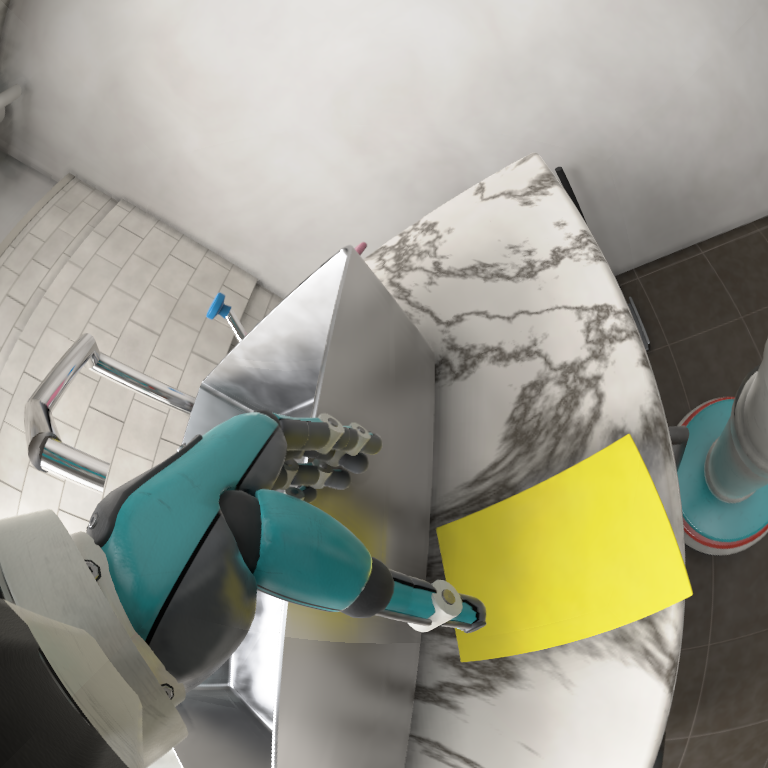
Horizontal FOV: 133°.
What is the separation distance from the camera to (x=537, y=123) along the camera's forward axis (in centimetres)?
59.8

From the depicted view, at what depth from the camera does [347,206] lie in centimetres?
91.4

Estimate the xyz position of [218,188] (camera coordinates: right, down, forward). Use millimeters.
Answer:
(-532, -629, 841)

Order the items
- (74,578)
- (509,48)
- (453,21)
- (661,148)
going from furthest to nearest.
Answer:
(661,148) > (509,48) > (453,21) > (74,578)

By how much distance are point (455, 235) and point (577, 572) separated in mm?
367

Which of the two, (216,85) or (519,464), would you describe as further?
(216,85)

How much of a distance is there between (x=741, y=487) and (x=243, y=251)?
153.6 centimetres

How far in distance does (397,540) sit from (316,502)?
0.07 metres

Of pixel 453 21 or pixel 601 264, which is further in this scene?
pixel 453 21

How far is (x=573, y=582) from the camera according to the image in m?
0.12

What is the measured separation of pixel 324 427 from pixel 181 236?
50.48 inches

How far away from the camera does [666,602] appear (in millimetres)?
85

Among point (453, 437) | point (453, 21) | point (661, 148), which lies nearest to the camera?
point (453, 437)

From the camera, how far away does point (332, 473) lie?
0.440ft

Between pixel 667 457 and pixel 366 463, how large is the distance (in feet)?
0.56

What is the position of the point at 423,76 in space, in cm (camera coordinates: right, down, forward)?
(9.4, -73.1, 54.1)

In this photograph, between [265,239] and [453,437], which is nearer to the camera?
[453,437]

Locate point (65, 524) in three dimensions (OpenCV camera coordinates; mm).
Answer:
(-824, 364, 513)

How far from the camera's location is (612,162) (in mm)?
628

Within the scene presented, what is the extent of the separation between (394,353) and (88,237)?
3.908ft

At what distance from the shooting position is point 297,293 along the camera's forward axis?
0.936 feet

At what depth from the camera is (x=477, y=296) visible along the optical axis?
0.989 ft

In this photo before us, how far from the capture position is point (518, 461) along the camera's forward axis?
0.684 ft
